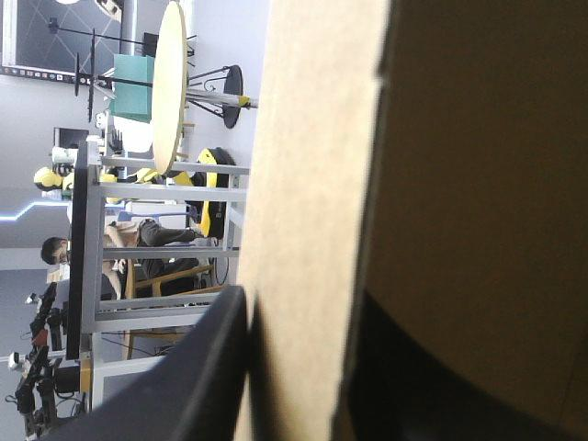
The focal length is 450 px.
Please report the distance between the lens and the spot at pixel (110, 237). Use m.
approximately 3.479 m
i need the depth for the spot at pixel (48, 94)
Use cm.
approximately 481.8 cm
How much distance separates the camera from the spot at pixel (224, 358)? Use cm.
approximately 8.5 cm
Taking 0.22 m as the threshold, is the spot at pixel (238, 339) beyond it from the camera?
no
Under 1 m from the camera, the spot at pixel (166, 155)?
no
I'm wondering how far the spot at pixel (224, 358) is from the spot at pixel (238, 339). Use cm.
approximately 1.3 cm
